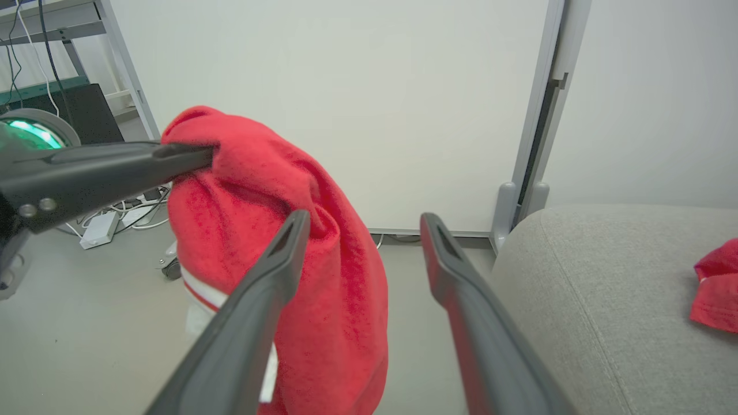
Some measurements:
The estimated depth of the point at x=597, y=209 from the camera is 416mm.
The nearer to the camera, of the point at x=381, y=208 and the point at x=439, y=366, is the point at x=439, y=366.
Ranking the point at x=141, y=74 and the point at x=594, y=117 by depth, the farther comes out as the point at x=141, y=74.
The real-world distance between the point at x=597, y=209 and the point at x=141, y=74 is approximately 1029mm.
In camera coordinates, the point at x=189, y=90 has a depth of 703mm.
